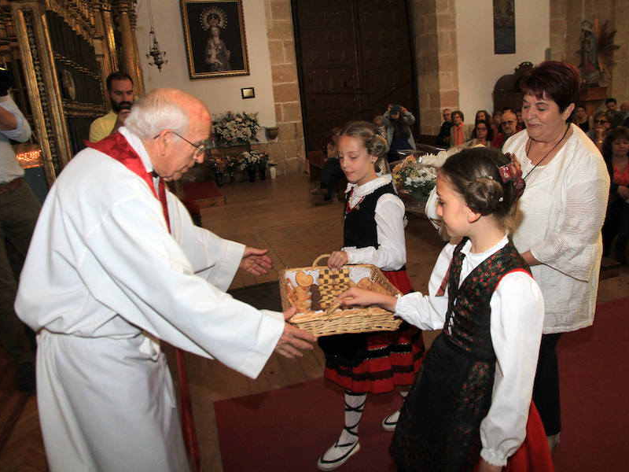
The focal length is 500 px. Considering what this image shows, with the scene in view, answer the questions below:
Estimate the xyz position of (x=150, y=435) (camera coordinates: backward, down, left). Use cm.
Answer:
(-169, 67, 55)

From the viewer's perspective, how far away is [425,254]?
526 centimetres

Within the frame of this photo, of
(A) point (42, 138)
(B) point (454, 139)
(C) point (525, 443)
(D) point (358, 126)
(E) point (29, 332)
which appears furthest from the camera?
(B) point (454, 139)

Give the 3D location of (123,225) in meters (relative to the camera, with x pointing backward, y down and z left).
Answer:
(-1.48, -0.03, 0.56)

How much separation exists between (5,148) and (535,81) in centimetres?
300

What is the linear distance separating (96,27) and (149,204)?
537cm

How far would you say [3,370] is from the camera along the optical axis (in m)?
3.49

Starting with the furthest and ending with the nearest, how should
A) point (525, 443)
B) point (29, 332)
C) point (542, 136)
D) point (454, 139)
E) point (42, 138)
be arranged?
point (454, 139) > point (29, 332) > point (42, 138) > point (542, 136) > point (525, 443)

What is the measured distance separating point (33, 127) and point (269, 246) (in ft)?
8.80

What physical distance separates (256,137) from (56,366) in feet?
33.1

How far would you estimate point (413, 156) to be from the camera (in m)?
5.02

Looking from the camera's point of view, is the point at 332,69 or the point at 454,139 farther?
the point at 332,69

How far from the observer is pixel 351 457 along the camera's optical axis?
2375mm

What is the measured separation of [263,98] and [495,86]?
18.7 feet

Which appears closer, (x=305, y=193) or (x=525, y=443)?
(x=525, y=443)

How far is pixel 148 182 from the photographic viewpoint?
1.68 m

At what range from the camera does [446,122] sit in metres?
9.69

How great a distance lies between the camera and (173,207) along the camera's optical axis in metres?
2.14

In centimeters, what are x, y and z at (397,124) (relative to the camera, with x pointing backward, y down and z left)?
(-759, -171, -128)

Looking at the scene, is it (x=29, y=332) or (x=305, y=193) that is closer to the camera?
(x=29, y=332)

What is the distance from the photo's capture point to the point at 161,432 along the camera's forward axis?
5.70 feet

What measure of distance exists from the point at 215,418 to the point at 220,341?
1.47 metres

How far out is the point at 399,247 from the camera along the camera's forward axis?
2.33 metres
